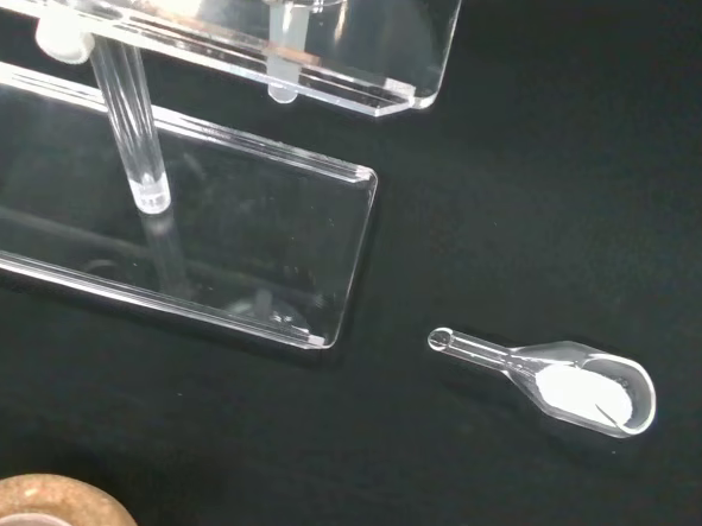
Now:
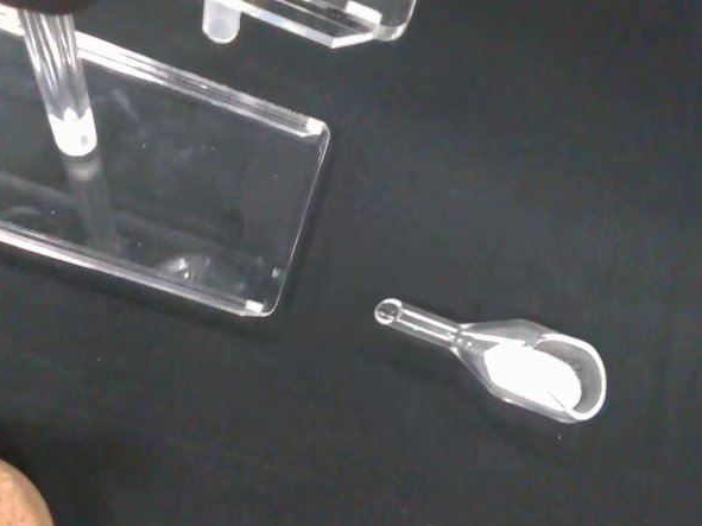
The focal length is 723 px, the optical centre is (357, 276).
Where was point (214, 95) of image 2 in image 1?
[272, 151]
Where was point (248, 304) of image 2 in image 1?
[311, 338]
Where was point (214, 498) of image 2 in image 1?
[288, 517]
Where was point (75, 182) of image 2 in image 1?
[151, 236]
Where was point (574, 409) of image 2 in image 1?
[626, 424]
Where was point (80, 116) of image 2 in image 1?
[156, 179]
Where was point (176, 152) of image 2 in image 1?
[239, 204]
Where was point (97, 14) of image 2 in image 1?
[165, 87]
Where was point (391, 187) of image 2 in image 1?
[436, 222]
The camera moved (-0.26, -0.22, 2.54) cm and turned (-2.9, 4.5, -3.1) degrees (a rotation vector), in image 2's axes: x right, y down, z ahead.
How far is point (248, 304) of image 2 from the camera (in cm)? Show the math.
In image 1: (311, 338)
Lens distortion: small
Without the rotation = (311, 338) rotated by (2.9, -4.5, 3.1) degrees = (251, 297)
Shift in y = 297 − 304 = -7 px, too small to triangulate
Estimated depth ≈ 30.7 cm
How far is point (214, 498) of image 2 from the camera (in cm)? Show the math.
In image 1: (288, 517)
Lens distortion: small
Without the rotation = (288, 517) rotated by (2.9, -4.5, 3.1) degrees = (220, 474)
Shift in y = 474 − 498 = -24 px
Pixels from centre = 474 − 276 = 198 px
Depth = (focal length × move down − pixels from centre × move ahead) / shift = (723 × (-0.22) − 198 × 2.54) / (-24) = (-159.06 − 502.92) / (-24) = -661.98 / (-24) = 27.6 cm
